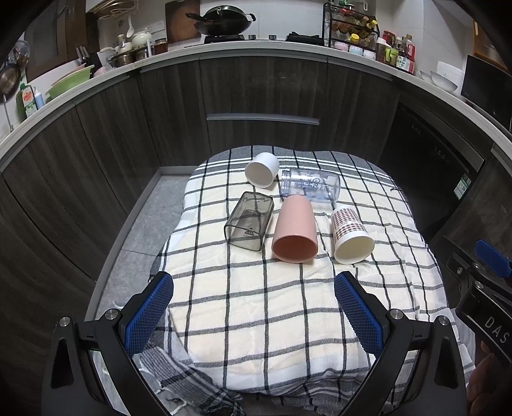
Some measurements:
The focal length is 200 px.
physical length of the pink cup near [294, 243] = 121 millimetres.
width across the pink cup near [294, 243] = 65 millimetres.
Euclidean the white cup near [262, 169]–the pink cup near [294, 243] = 179 millimetres.
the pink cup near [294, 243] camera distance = 337 millimetres.
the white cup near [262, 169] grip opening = 63 millimetres.
